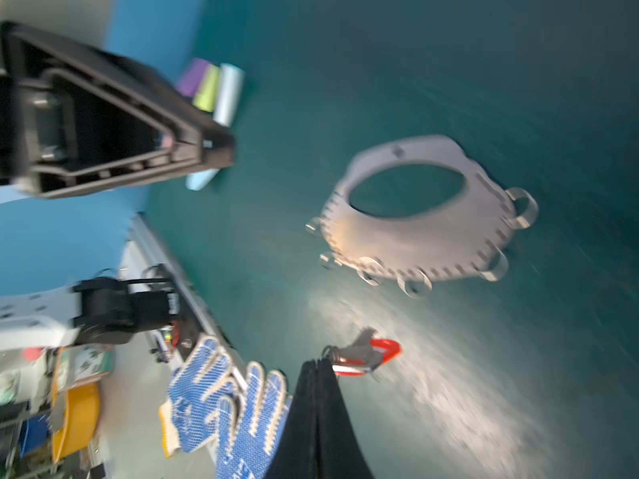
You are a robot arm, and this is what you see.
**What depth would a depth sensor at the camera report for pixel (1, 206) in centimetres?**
50.9 centimetres

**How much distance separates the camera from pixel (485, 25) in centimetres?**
21.6 centimetres

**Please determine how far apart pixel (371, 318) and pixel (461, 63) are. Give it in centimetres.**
22.9 centimetres

